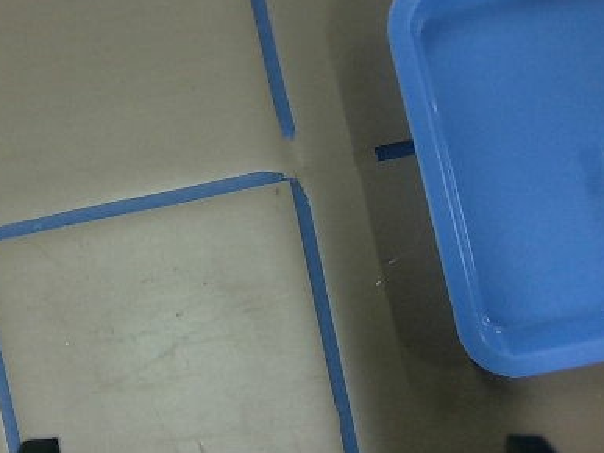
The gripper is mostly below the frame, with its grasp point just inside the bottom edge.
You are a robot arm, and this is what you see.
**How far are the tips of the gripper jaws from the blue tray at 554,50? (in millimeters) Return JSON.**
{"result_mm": 403}

